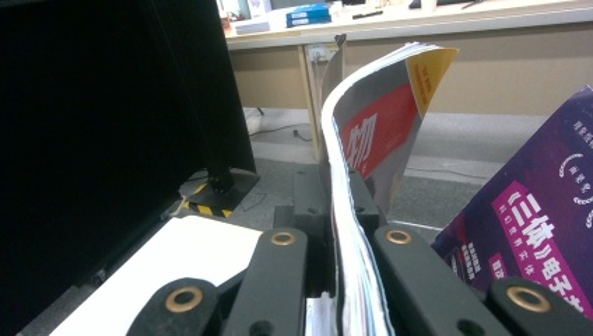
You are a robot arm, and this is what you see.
### Straight-line distance, the purple-covered book near 532,210 to point 41,287? [feet]
~4.7 feet

### Give the 3D distance separating point 95,151 and point 532,272. [feet]
~4.4 feet

### The purple-covered book near 532,210 vs point 41,287: is the first one nearer the camera? (Y/N)
Y

### How far away from the viewer does point 263,158 sit? [feet]
~6.3 feet

### Checking: how far is point 438,157 from my camera right now? [feet]
~5.4 feet

### Does the gap between the lens and point 95,151 exceed 2 feet? (Y/N)
Y

### depth from camera for point 451,154
[feet]
~5.4 feet

